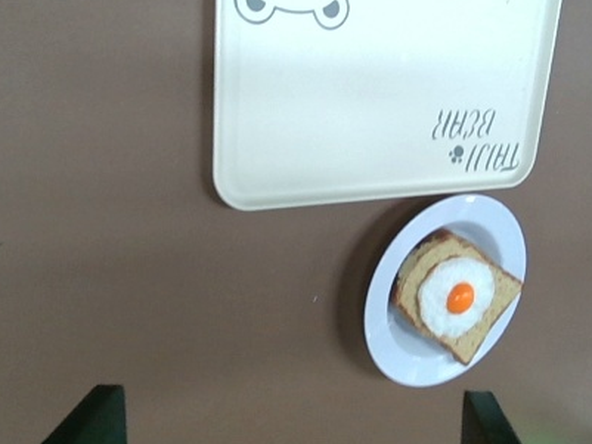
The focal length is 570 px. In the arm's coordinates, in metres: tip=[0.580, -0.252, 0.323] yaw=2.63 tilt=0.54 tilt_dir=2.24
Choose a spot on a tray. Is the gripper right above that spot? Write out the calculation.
Tray: pixel (387, 25)
Going straight down, the gripper lands at: (110, 182)
Gap right in the picture ≈ 0.252 m
Gap up in the picture ≈ 0.113 m
Picture right, in the arm's axes = (cos(yaw), sin(yaw)) = (cos(2.63), sin(2.63)) = (-0.872, 0.490)
Picture up, in the arm's axes = (-sin(yaw), cos(yaw)) = (-0.490, -0.872)
Move = gap right × picture right + gap up × picture up = 0.252 × (-0.872, 0.490) + 0.113 × (-0.490, -0.872) = (-0.275, 0.025) m
Goal = tip + move = (0.580, -0.252) + (-0.275, 0.025) = (0.305, -0.227) m
Length of the move = √((-0.275)² + 0.025²) = 0.276 m
Lined up (within 0.02 m)? 0.276 ≥ 0.02, so no
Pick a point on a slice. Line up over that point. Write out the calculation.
Slice: pixel (442, 255)
Going straight down, the gripper lands at: (110, 182)
Gap right in the picture ≈ 0.307 m
Gap up in the picture ≈ -0.114 m
Picture right, in the arm's axes = (cos(yaw), sin(yaw)) = (cos(2.63), sin(2.63)) = (-0.872, 0.490)
Picture up, in the arm's axes = (-sin(yaw), cos(yaw)) = (-0.490, -0.872)
Move = gap right × picture right + gap up × picture up = 0.307 × (-0.872, 0.490) + (-0.114) × (-0.490, -0.872) = (-0.212, 0.250) m
Goal = tip + move = (0.580, -0.252) + (-0.212, 0.250) = (0.368, -0.002) m
Length of the move = √((-0.212)² + 0.250²) = 0.328 m
Lined up before moving (within 0.02 m)? 0.328 ≥ 0.02, so no
